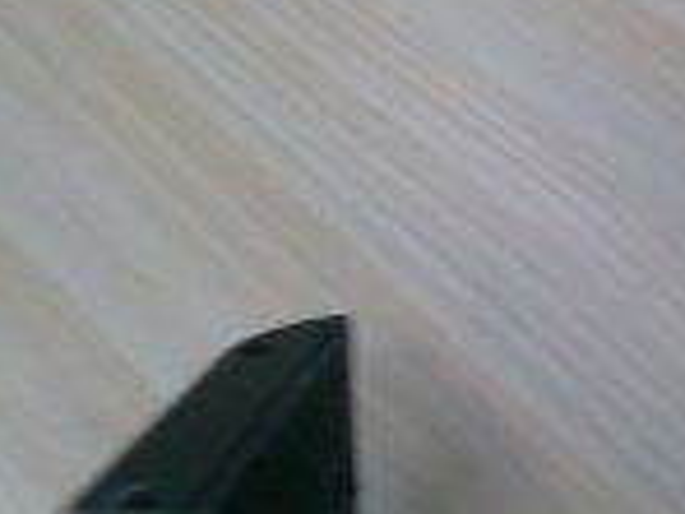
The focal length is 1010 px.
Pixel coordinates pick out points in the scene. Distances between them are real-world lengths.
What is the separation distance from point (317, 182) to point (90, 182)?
0.096ft

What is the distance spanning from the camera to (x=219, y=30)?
149 mm

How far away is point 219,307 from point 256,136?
0.081ft

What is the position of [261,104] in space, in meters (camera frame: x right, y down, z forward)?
(-0.010, -0.020, 0.141)

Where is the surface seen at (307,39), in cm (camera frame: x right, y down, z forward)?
(-0.4, -3.0, 14.4)

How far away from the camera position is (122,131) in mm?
143

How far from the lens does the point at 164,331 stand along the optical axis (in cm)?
12.6

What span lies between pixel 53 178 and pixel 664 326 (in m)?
0.080

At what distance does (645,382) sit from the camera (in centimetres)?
10.8

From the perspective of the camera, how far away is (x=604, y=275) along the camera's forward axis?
11.6 cm

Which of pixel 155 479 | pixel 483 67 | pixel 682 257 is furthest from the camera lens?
pixel 483 67

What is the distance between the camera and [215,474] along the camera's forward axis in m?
0.068

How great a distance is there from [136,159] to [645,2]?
71mm

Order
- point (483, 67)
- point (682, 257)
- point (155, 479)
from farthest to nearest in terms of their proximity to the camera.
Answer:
point (483, 67) > point (682, 257) > point (155, 479)

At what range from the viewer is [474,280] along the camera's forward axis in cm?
12.0

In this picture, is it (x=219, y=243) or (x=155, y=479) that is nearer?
(x=155, y=479)

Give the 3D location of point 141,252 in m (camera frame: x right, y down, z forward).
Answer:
(-0.023, 0.000, 0.133)

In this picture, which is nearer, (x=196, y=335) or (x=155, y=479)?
(x=155, y=479)

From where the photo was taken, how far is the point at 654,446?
4.11 inches

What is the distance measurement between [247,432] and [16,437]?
0.059 meters

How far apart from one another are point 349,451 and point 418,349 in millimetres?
26

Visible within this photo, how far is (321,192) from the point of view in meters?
0.131
